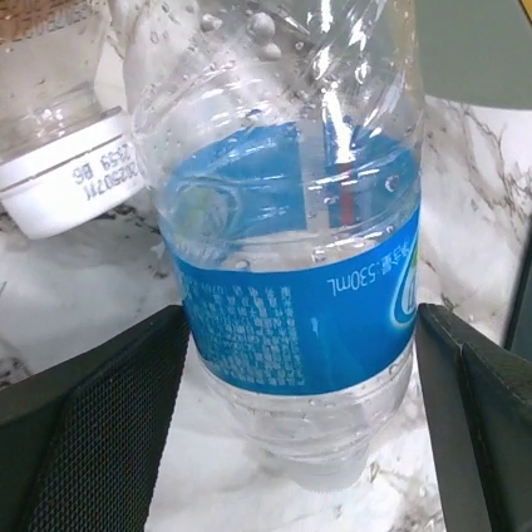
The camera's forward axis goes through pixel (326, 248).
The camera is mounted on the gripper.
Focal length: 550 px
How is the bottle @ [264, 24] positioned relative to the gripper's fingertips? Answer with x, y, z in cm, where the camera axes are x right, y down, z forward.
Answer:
(-0.4, -5.9, -5.1)
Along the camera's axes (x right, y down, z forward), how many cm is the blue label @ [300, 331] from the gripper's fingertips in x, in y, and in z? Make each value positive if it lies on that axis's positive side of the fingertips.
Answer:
(0.2, 0.0, -3.0)
